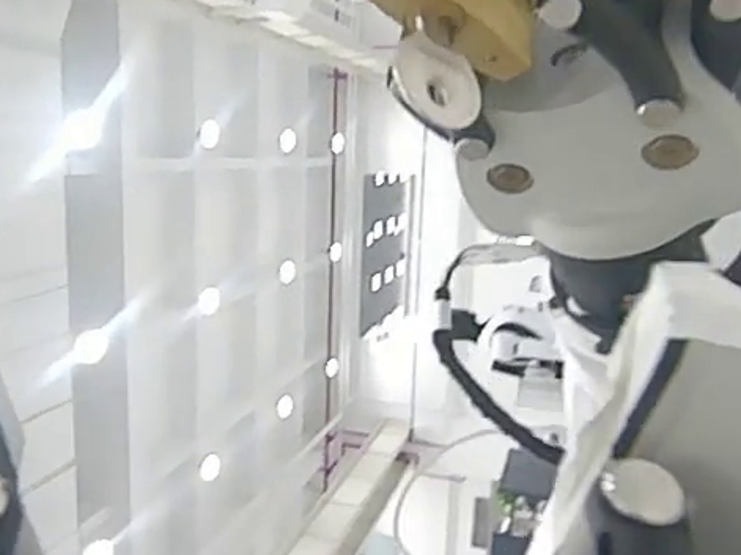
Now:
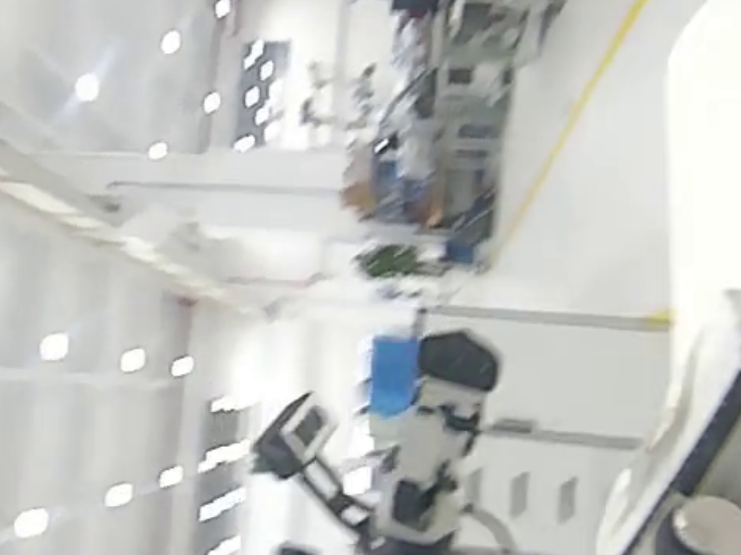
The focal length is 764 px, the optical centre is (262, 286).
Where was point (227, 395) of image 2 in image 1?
[385, 168]
